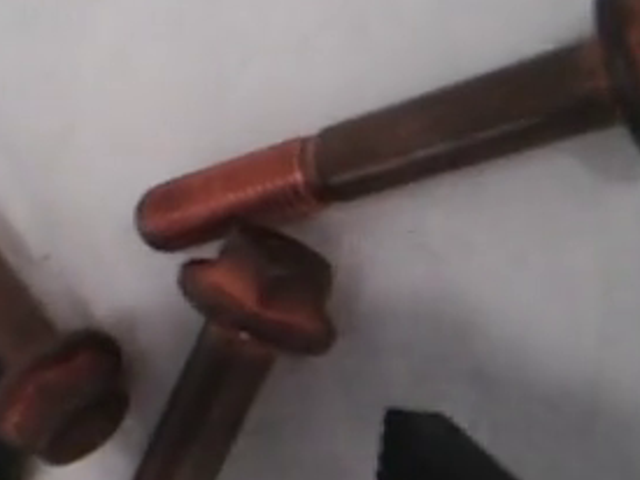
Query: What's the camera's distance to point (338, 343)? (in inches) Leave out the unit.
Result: 6.1
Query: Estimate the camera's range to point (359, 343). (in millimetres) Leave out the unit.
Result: 154
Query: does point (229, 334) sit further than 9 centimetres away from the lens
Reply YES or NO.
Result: YES.
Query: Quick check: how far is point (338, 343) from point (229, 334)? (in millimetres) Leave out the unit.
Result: 16
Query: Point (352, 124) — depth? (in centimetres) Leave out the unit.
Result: 14.6
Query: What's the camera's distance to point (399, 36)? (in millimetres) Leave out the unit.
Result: 154
